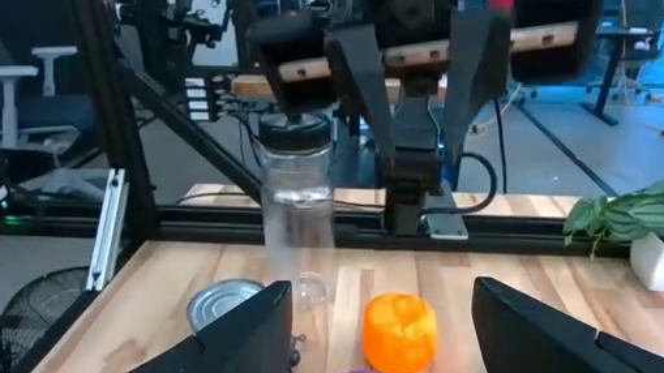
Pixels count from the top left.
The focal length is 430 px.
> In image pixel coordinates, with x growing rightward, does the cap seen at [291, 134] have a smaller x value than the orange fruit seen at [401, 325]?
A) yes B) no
A
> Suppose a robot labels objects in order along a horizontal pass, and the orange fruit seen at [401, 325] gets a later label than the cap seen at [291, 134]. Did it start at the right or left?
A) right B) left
B
